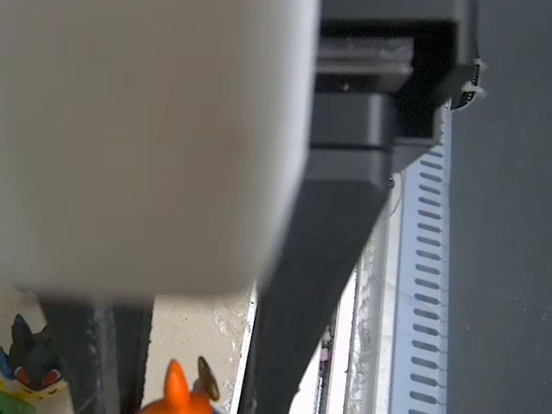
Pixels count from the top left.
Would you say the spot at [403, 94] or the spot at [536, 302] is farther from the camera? The spot at [536, 302]
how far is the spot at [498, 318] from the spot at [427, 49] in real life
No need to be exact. 328 millimetres
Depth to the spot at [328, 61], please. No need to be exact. 92 millimetres
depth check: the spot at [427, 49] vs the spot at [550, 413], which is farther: The spot at [550, 413]
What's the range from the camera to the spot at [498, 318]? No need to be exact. 378 millimetres
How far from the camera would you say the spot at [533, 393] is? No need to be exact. 359 millimetres
